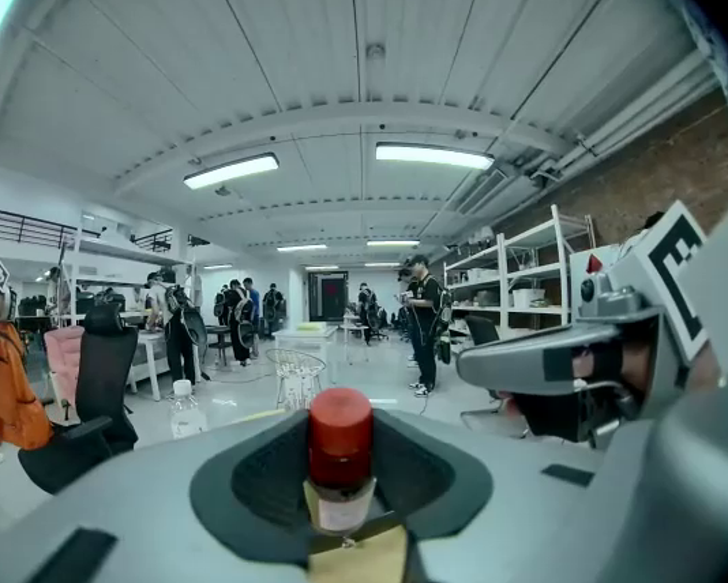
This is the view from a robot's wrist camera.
In this photo, does the surface at 258,267 lie less than 11 m from the point the shot was taken from? -> yes
Is the small bottle at 187,416 farther from the camera than the surface at 231,413, or is it the other way around? -> surface at 231,413
Compared with the surface at 277,147, is the surface at 352,369 closer to the camera? -> no
